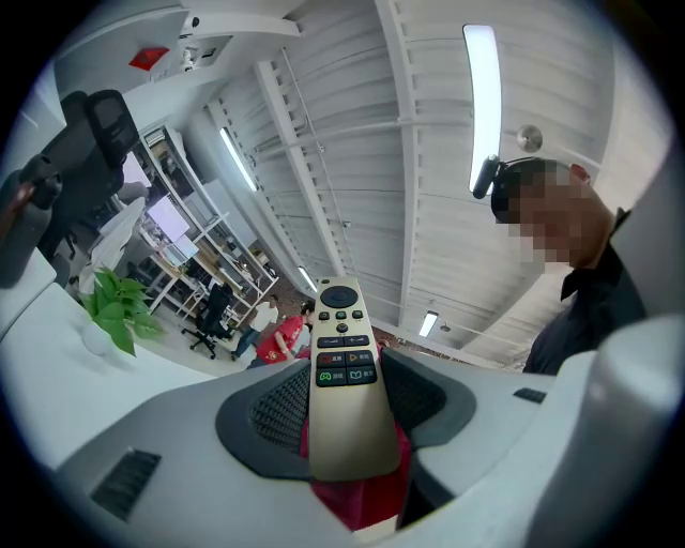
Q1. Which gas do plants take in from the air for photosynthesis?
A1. Carbon dioxide

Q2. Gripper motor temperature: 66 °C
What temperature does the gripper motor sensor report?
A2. 66 °C

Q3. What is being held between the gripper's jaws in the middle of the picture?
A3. A gold remote control

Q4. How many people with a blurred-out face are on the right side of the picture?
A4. There is one person with a blurred-out face.

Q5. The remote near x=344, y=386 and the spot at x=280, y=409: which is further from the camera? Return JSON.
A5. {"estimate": "remote near x=344, y=386"}

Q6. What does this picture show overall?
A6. A wide-angle view from a gripper holding a handheld device with buttons, in a white-ceilinged indoor workspace with people in view.

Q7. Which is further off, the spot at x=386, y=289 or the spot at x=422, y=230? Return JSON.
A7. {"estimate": "spot at x=386, y=289"}

